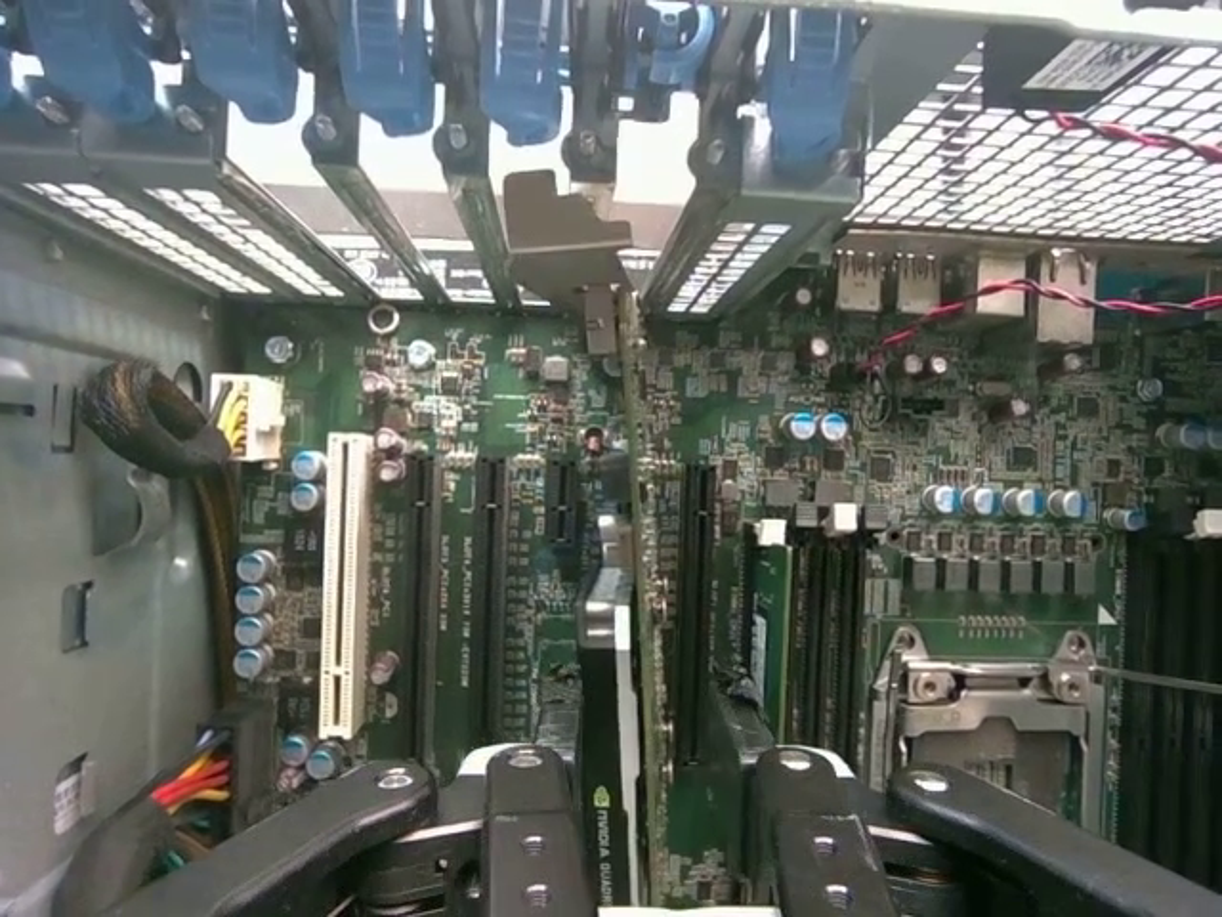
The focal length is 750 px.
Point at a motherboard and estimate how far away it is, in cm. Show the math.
Location: (875, 549)
Endpoints: (241, 588), (1123, 588)
Size in the image = 1123 - 241 = 882 px
True size ≈ 27.0 cm
Depth = focal length * true size / size in the image = 750 * 27.0 / 882 = 23.0 cm
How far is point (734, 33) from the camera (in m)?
0.11
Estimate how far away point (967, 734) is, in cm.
23.2
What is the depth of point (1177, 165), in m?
0.15
